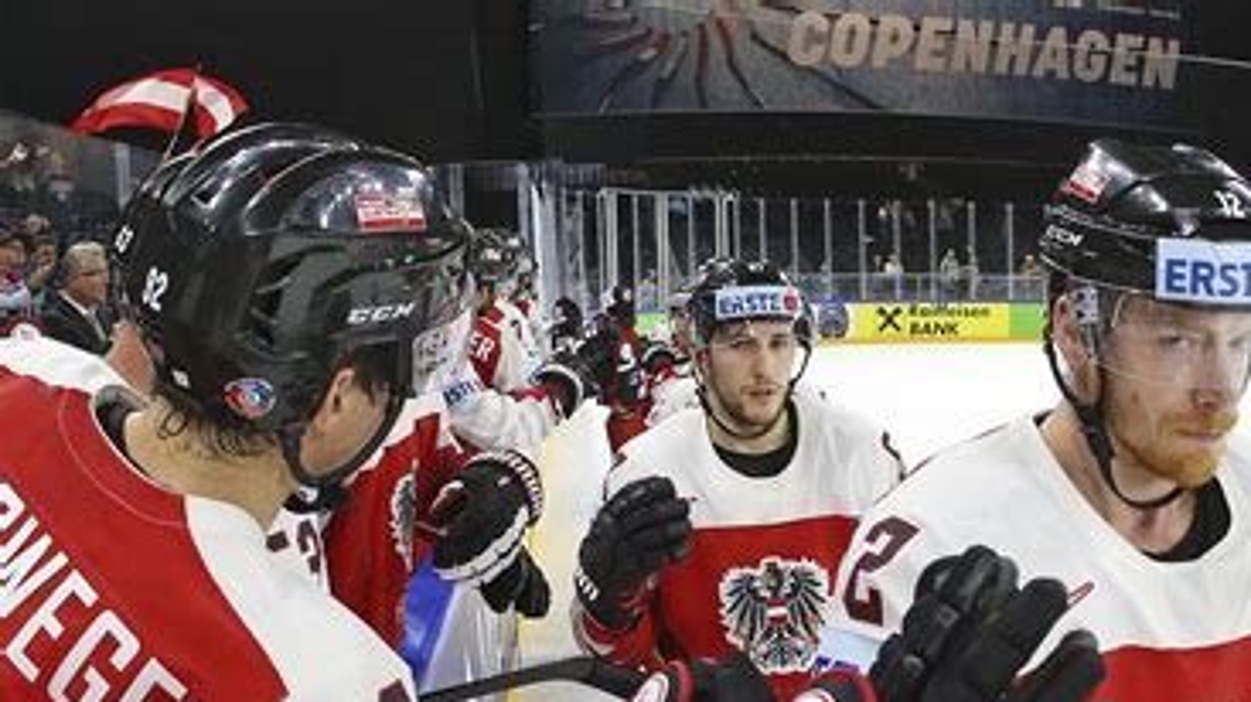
In this photo, of the ice hockey player at (734,499) and the black hockey helmet at (1160,264), the more distant one is the ice hockey player.
